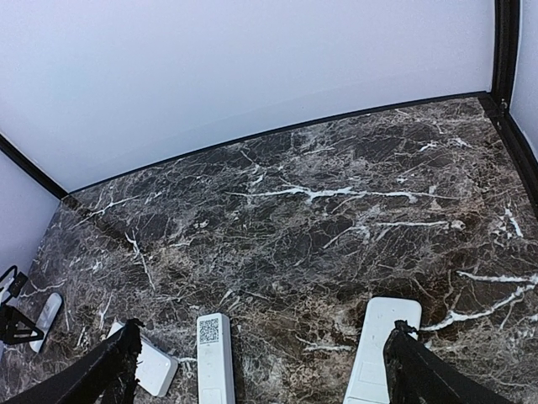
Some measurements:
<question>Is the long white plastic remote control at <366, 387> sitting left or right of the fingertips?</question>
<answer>right</answer>
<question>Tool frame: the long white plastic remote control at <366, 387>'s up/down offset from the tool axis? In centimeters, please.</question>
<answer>down by 14.9</answer>
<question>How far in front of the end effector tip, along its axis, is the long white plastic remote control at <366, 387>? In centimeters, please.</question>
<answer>5.5</answer>
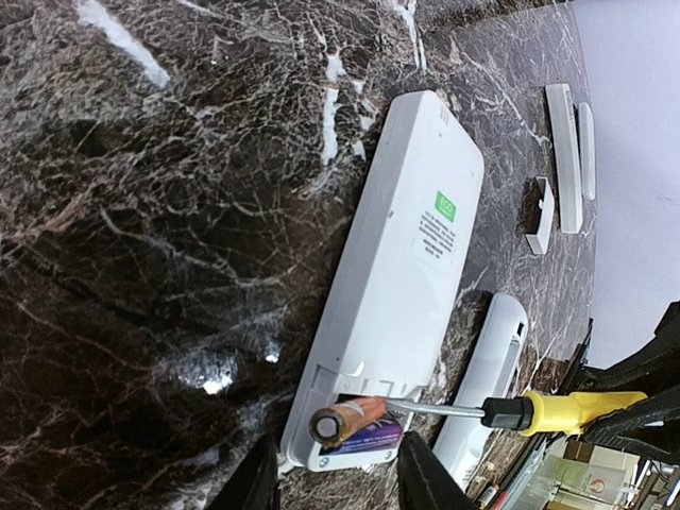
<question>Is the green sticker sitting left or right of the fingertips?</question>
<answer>right</answer>
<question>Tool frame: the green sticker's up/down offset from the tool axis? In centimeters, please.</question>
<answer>up by 5.2</answer>
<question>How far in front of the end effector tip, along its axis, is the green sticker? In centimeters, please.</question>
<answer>6.1</answer>
